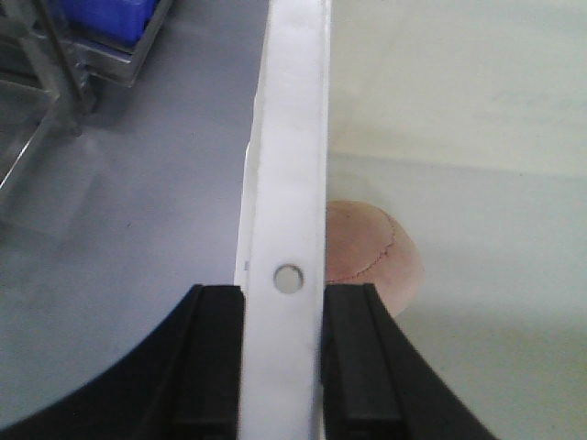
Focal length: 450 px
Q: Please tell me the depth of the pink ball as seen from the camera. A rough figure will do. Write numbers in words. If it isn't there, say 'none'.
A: Two hundred sixty-nine millimetres
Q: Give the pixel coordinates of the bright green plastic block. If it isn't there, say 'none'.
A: none
